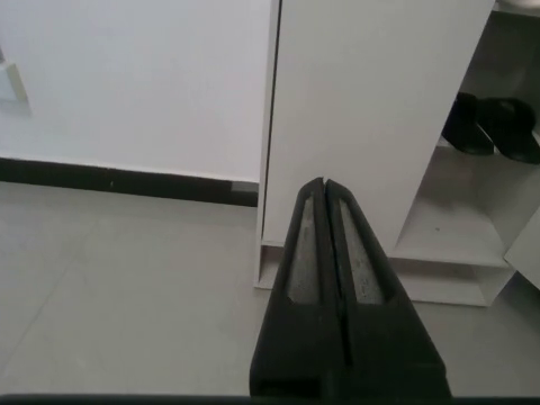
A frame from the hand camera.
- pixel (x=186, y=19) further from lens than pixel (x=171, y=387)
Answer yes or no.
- yes
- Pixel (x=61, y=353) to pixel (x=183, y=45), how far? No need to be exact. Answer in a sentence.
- Going straight from pixel (x=61, y=353) to pixel (x=183, y=45) covers 54 cm.
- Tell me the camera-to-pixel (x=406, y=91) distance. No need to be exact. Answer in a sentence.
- The z-distance from the camera to pixel (x=406, y=91) is 43 cm.
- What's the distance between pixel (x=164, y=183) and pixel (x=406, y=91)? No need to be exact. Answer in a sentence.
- Measured point to point, pixel (x=164, y=183) and pixel (x=406, y=91) are 58 cm apart.
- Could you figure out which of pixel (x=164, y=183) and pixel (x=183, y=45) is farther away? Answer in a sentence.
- Between pixel (x=183, y=45) and pixel (x=164, y=183), the one that lies farther from the camera is pixel (x=164, y=183).
